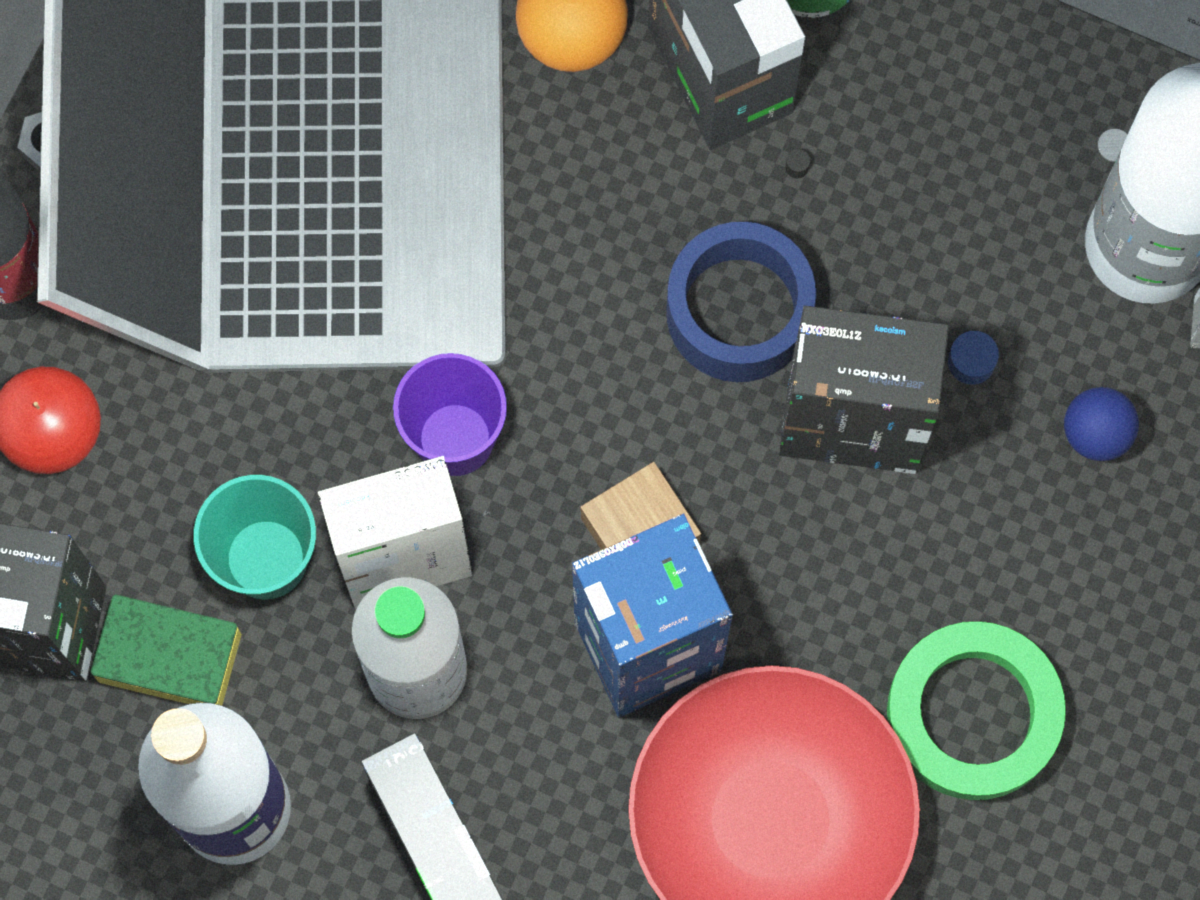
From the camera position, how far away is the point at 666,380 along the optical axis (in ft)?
7.479

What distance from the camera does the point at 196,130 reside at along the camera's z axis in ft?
7.523

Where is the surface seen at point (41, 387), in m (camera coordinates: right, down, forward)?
(-0.371, -0.042, 2.211)

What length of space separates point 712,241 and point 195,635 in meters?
0.436

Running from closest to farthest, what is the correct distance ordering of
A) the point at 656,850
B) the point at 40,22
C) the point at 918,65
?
the point at 656,850, the point at 918,65, the point at 40,22

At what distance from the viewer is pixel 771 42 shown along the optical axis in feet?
7.153

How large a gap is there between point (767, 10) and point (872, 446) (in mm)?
296

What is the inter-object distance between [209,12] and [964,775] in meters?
0.744

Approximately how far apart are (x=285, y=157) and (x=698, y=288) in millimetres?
300

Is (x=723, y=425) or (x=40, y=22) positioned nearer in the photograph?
(x=723, y=425)

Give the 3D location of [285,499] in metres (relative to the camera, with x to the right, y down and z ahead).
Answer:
(-0.208, 0.033, 2.202)

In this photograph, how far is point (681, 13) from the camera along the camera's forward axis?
2.199 metres

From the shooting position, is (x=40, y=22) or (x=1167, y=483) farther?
(x=40, y=22)

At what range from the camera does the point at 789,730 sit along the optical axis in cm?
221.0

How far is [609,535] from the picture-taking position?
7.274 ft

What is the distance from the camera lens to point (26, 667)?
221.2cm

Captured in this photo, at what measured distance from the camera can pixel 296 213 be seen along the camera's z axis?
90.36 inches
